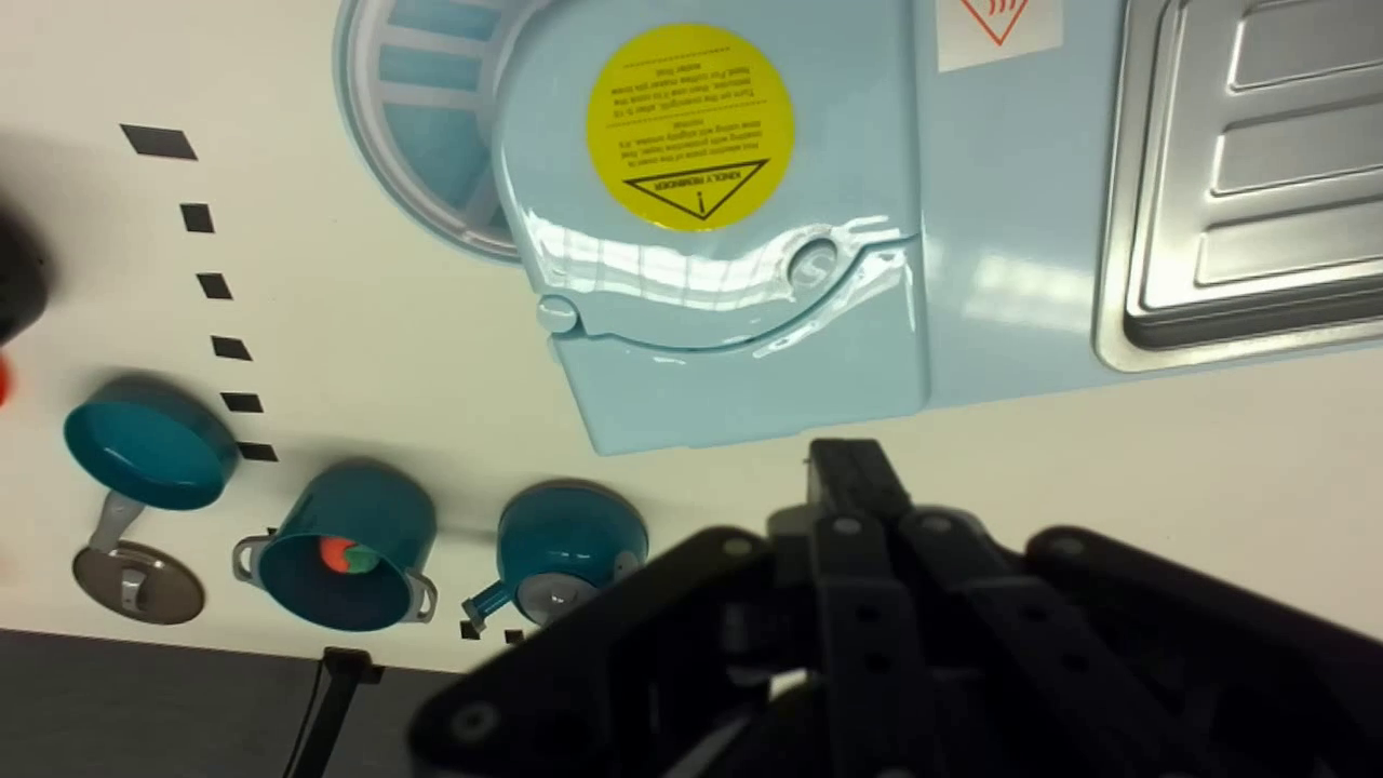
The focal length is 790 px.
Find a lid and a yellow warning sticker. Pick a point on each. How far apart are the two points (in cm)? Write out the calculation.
Lid: pixel (141, 584), depth: about 70.1 cm
Yellow warning sticker: pixel (692, 128), depth: about 24.4 cm
Gap across the image: about 55.0 cm
Depth gap = 70.1 - 24.4 = 45.7 cm
Distance = sqrt(gap across the image^2 + depth gap^2) = sqrt(55.0^2 + 45.7^2) = 71.5 cm
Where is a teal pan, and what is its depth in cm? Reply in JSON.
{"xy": [150, 445], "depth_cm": 60.4}
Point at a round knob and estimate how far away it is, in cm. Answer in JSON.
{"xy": [558, 313], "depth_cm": 28.8}
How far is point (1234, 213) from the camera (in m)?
0.269
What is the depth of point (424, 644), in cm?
77.6
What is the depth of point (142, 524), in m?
0.676
